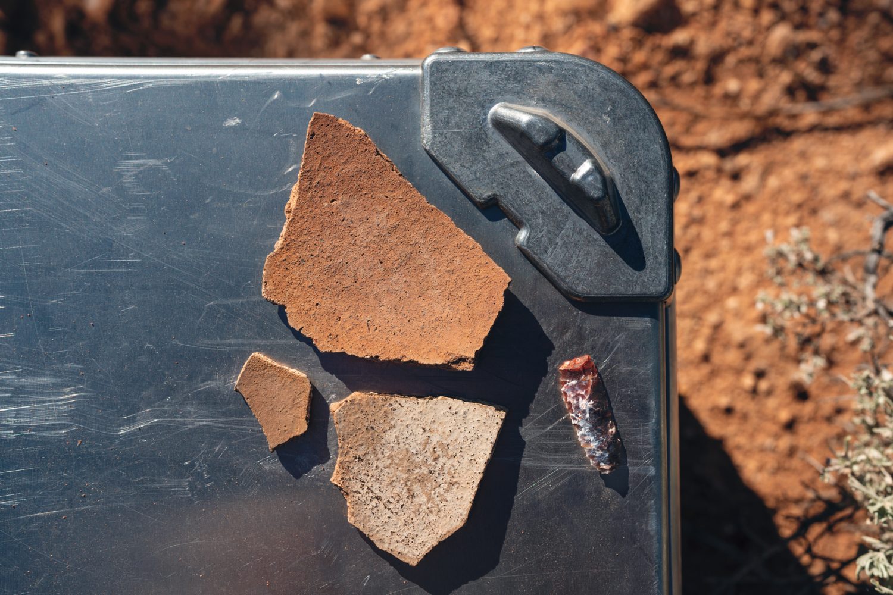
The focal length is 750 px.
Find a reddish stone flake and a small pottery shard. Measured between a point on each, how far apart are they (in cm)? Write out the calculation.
Reddish stone flake: at (590, 412), depth ≈ 23.0 cm
Small pottery shard: at (378, 260), depth ≈ 22.8 cm
Difference in the image plane ≈ 8.0 cm
Depth difference = 23.0 − 22.8 = 0.2 cm
Straight-line distance = √(difference in the image plane² + depth difference²) = √(8.0² + 0.2²) = 8.0 cm
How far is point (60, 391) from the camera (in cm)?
22.9
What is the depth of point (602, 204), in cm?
22.3
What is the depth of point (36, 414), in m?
0.230
